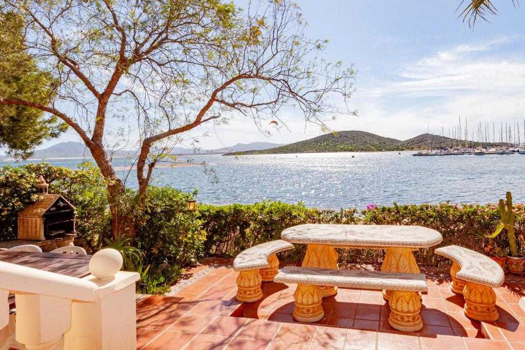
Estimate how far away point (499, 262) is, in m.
5.262
